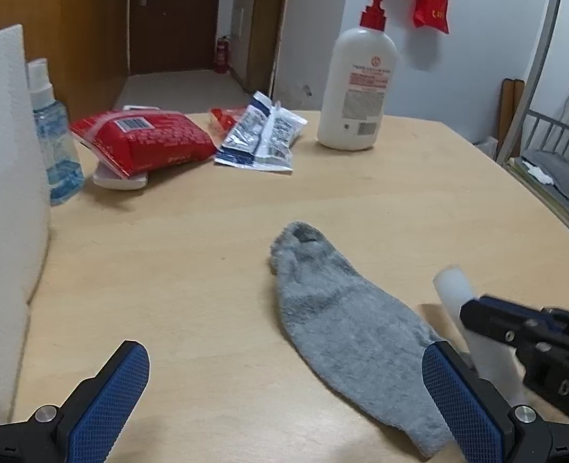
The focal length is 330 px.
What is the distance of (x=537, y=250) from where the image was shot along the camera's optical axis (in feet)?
0.920

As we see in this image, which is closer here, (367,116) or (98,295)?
(98,295)

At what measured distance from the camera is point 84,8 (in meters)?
1.245

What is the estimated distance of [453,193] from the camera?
0.338m

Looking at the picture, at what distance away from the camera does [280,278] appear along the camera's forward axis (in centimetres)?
19.6

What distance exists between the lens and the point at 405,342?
0.174 metres

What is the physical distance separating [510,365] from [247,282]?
169 mm

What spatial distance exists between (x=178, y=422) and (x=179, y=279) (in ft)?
0.303

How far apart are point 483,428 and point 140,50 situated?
161.94 inches

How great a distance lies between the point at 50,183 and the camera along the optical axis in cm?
23.0

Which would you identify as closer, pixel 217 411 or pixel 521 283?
pixel 217 411

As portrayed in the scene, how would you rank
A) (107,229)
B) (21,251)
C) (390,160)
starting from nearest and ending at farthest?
(21,251), (107,229), (390,160)

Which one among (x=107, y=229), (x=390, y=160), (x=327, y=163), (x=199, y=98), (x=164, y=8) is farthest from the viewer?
(x=164, y=8)

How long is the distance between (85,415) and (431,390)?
10.7 cm

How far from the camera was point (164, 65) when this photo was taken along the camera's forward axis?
3.340 meters

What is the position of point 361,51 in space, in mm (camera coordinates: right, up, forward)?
(78, 186, 294)

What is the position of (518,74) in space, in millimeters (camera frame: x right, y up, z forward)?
(1694, 1170, 1729)

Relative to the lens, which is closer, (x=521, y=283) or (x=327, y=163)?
(x=521, y=283)

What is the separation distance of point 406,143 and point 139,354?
432mm

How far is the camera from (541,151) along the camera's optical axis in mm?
1322

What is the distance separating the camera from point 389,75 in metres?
0.323

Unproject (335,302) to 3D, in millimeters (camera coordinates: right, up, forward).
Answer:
(31, -43, 193)

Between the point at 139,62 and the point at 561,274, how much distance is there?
4100 millimetres
